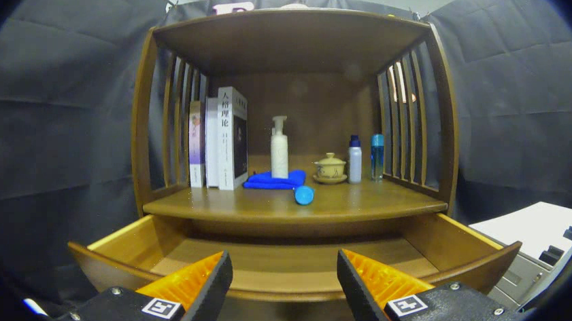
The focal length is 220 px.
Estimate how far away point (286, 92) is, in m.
0.644
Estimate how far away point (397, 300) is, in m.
0.066
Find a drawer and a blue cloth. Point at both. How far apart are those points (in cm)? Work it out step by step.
Drawer: at (286, 293), depth ≈ 15.5 cm
Blue cloth: at (262, 181), depth ≈ 52.0 cm
Offset across the image ≈ 8.7 cm
Depth offset = 52.0 - 15.5 = 36.5 cm
Straight-line distance = sqrt(offset across the image^2 + depth offset^2) = sqrt(8.7^2 + 36.5^2) = 37.5 cm
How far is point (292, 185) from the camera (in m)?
0.505
